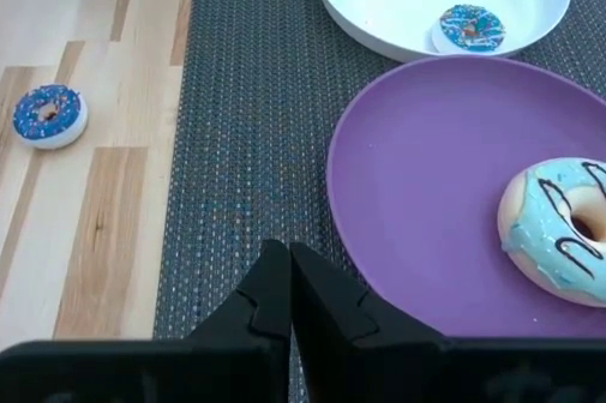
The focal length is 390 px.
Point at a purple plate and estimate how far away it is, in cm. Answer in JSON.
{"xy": [430, 199], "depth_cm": 24.0}
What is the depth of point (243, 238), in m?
0.24
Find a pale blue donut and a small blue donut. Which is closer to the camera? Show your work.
Pale blue donut: pixel (574, 230), depth ~ 20.0 cm
Small blue donut: pixel (472, 25), depth ~ 28.1 cm
Depths: 20.0 < 28.1
Closer to the camera: pale blue donut
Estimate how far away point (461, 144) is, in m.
0.26
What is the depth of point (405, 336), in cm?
5.8
